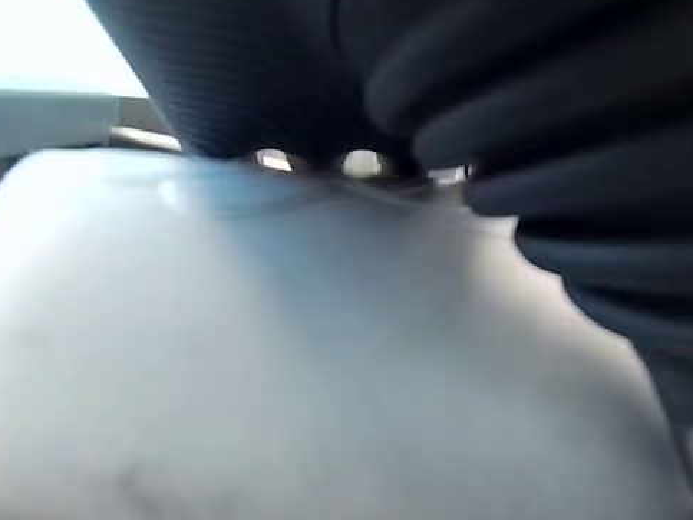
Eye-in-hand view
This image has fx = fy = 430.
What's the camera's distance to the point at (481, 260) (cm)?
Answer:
I'd say 10.6 cm.
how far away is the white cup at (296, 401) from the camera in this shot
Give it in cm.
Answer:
Roughly 9.0 cm from the viewpoint.
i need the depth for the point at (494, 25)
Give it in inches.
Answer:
2.4 in or so.
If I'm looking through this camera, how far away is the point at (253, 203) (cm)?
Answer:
That's 11.0 cm.
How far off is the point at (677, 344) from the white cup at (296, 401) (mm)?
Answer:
I get 72 mm.
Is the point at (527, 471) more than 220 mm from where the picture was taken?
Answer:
No
